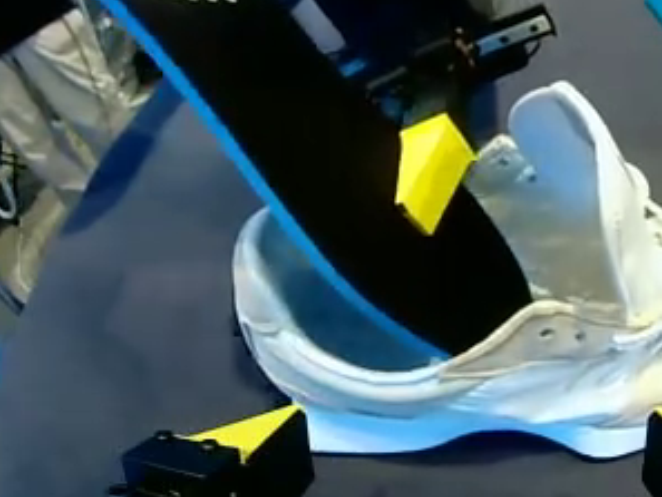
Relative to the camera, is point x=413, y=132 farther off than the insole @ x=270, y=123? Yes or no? yes
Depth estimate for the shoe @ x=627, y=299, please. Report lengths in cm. 13 centimeters
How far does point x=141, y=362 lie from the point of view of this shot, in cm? 30 centimeters
